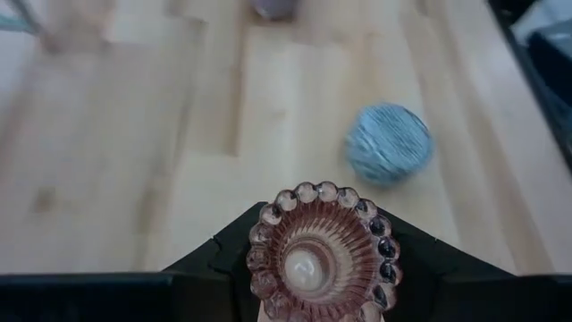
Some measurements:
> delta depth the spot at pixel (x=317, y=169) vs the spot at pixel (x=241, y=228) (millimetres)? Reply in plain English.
It's 158 mm deeper.
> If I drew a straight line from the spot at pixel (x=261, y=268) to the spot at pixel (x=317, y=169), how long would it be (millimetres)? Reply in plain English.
169 mm or so.
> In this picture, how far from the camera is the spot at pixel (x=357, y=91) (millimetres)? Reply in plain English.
About 285 mm.
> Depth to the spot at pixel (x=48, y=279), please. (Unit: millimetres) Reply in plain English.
It's roughly 35 mm from the lens.
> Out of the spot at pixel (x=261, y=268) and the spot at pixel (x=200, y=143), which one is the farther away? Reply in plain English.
Looks like the spot at pixel (x=200, y=143).
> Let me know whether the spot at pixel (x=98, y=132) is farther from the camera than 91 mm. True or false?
True
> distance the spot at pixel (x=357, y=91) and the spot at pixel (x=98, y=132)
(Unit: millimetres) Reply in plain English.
Roughly 229 mm in a straight line.
